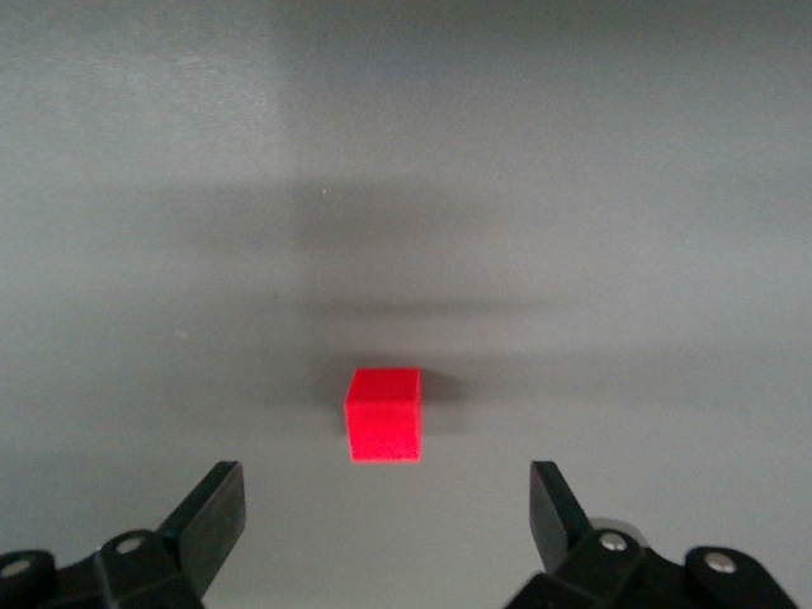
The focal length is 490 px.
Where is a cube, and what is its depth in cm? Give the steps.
Pixel: (382, 414)
Edge pixels: (383, 368), (383, 462)
Size in pixels = 462 - 368 = 94 px
Actual size ~ 4.9 cm
Distance = focal length * actual size / size in pixels = 490 * 4.9 / 94 = 25.5 cm
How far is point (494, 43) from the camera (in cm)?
21.2
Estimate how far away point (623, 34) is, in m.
0.208
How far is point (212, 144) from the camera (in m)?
0.232
